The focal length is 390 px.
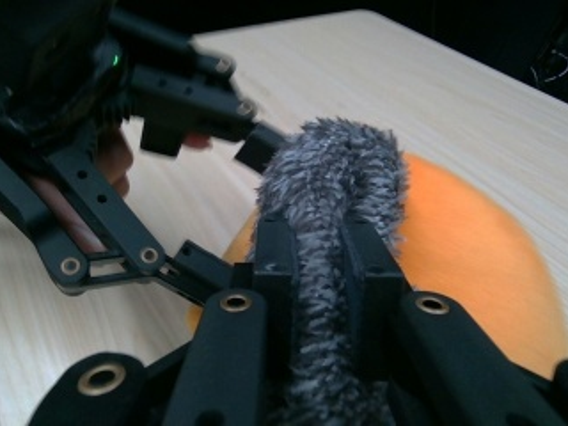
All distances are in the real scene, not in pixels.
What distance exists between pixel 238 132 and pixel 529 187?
0.952ft

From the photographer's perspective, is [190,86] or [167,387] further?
[190,86]

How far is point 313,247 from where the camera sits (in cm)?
8.7

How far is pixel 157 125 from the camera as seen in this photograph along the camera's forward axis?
175mm

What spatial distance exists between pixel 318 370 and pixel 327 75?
43.7 cm

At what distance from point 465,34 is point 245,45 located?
1.039 metres

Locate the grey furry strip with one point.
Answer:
(332, 169)

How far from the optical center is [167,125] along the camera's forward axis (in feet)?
0.541

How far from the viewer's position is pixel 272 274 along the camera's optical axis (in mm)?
70

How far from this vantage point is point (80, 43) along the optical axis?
0.136m

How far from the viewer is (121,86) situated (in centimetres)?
15.0

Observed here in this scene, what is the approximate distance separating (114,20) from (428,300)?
15.5cm

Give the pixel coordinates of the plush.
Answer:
(467, 249)

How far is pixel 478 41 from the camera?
1.250 meters

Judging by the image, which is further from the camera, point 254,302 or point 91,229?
point 91,229

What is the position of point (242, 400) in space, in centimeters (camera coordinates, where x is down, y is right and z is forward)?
(2.2, -0.5, 4.6)

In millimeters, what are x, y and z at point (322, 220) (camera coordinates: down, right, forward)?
(2, 9, 89)

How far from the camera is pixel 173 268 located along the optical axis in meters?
0.130

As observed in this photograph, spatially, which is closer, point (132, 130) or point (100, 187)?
point (100, 187)
